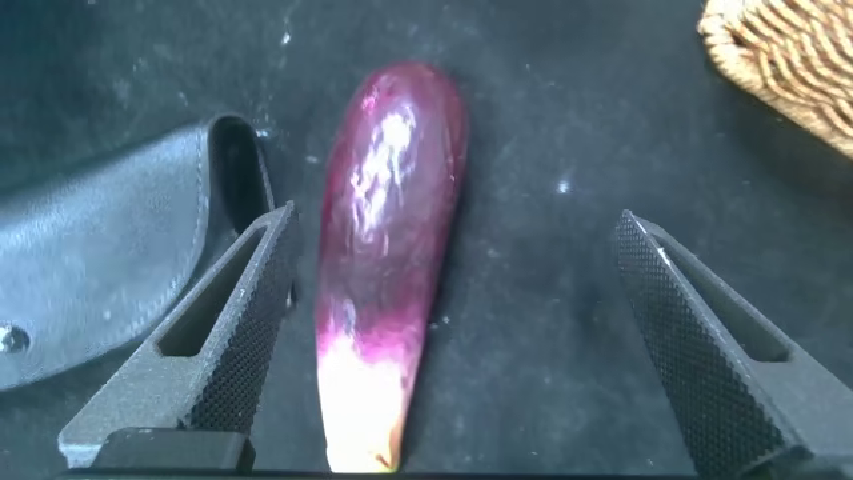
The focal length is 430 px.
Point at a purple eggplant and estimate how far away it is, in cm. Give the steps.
Position in the image: (385, 254)
Endpoints: (318, 256), (437, 279)
Span in the image = √((437 - 318)² + (279 - 256)²) = 121 px
Real span ≈ 4.0 cm
Distance from the camera = focal length × real span / span in the image = 430 × 4.0 / 121 = 14.2 cm
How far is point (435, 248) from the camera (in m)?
0.142
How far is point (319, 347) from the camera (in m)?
0.149
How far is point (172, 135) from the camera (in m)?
0.132
